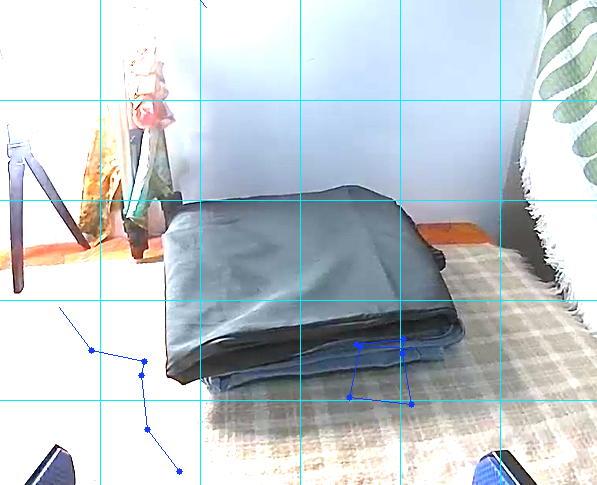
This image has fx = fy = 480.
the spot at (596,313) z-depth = 50.1 cm
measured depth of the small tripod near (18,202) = 52.7 cm
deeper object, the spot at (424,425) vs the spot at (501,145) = The spot at (501,145)
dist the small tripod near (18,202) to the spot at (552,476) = 64.0 cm
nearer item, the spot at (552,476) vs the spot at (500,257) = The spot at (552,476)
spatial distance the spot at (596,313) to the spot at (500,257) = 16.3 cm
